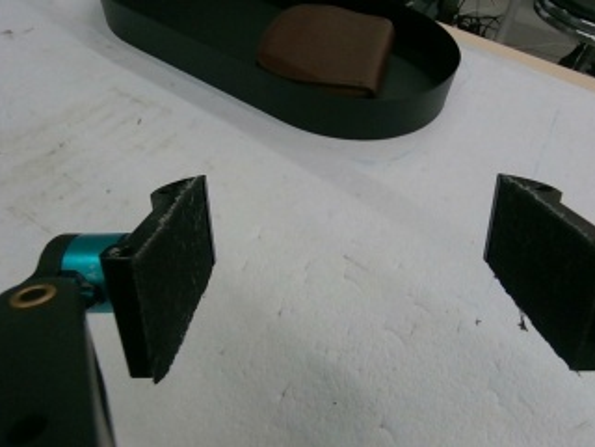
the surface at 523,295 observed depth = 9.3cm.
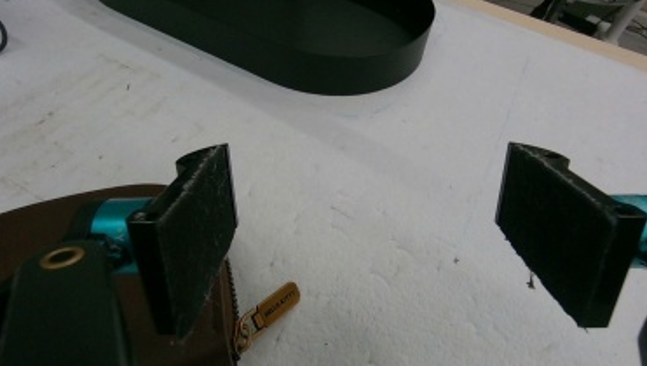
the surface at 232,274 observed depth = 16.8cm.
